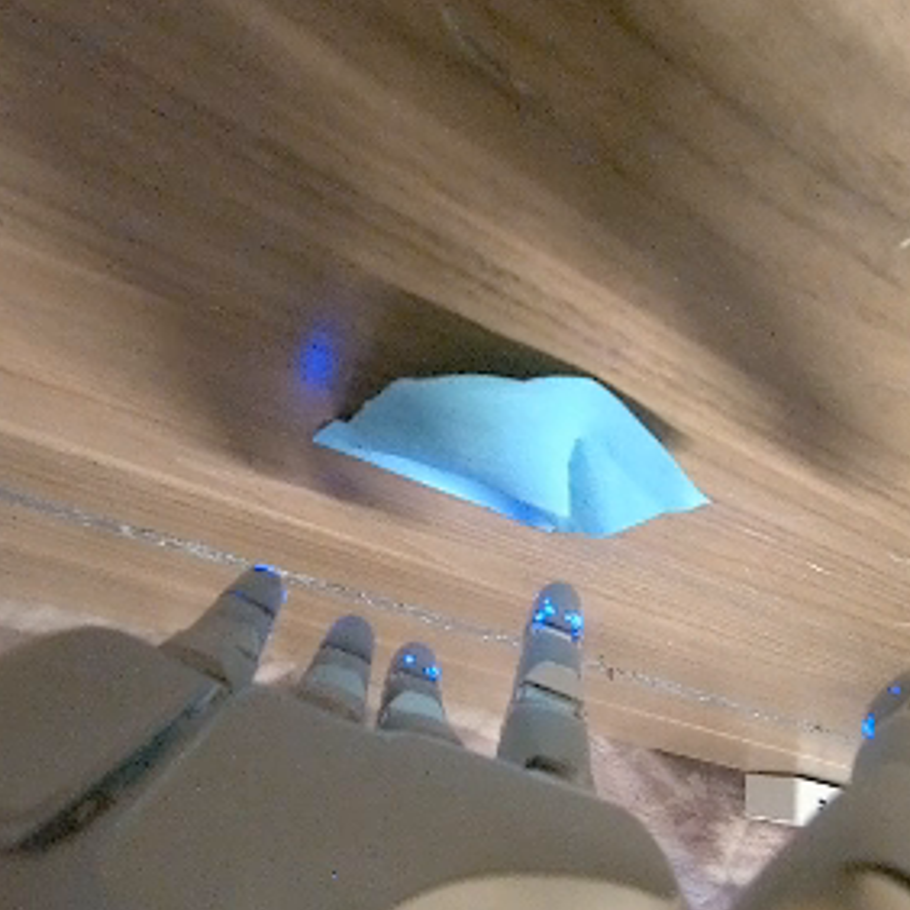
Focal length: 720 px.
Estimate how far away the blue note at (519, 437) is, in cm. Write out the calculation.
True size ≈ 7.2 cm
Edge pixels: (388, 387), (699, 505)
Size in the image = √((699 − 388)² + (505 − 387)²) = 333 px
Distance from the camera = focal length × true size ÷ size in the image = 720 × 7.2 ÷ 333 = 15.6 cm
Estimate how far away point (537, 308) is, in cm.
12.7
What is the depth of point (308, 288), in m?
0.132
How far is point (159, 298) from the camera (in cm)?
14.2
